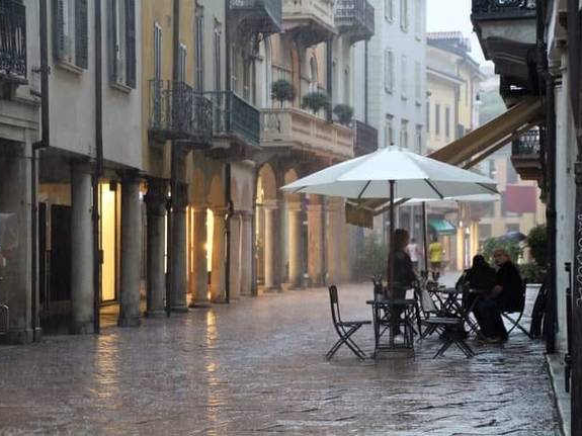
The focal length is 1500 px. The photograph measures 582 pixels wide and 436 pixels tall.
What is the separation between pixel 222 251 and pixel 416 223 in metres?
34.1

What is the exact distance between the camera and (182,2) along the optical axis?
30.7 metres

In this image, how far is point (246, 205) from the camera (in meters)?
39.3

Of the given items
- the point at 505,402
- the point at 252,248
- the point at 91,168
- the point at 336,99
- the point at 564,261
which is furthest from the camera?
the point at 336,99

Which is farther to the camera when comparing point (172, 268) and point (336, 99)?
point (336, 99)

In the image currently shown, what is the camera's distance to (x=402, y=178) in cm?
1730

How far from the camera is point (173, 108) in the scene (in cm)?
2810

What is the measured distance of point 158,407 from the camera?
12.8m

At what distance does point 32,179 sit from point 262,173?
23.8 m

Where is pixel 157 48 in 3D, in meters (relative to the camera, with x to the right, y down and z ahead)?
(-2.53, -3.22, 28.32)

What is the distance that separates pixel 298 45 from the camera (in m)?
45.3

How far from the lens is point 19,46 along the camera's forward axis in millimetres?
19268

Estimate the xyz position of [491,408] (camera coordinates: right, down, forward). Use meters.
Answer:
(1.70, 1.62, 12.70)

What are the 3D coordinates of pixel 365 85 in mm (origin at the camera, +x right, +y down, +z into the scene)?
(2911, -5153, 58136)

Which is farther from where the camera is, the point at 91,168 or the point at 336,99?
the point at 336,99

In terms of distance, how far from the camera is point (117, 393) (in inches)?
552

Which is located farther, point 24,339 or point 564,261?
point 24,339

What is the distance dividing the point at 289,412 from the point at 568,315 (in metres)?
2.45

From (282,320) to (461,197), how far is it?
568 cm

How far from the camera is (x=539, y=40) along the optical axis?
17386 mm

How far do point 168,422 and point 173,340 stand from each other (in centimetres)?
1011

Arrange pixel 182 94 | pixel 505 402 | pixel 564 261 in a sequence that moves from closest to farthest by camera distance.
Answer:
1. pixel 505 402
2. pixel 564 261
3. pixel 182 94

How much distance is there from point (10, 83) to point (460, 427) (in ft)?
30.7
